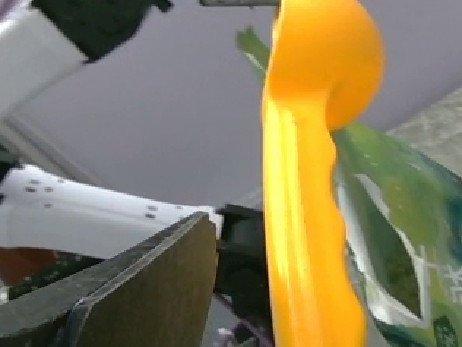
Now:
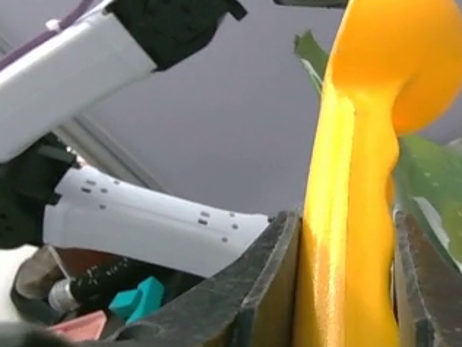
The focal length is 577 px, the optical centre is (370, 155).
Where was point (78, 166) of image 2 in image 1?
[20, 166]
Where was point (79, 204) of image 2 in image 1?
[24, 203]
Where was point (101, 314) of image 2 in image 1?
hidden
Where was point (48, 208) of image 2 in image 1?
out of view
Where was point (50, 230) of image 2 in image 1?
out of view
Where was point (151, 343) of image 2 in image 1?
on the gripper
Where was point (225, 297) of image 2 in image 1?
on the gripper
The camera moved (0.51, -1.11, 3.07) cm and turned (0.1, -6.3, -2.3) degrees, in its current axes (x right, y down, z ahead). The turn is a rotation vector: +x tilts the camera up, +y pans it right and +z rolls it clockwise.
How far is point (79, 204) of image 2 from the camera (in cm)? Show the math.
Match in image 1: (24, 203)
Lens distortion: too large to triangulate
Depth ≈ 49.3 cm
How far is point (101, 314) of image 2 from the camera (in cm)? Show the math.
Match in image 1: hidden, so can't triangulate
Depth ≈ 81.7 cm
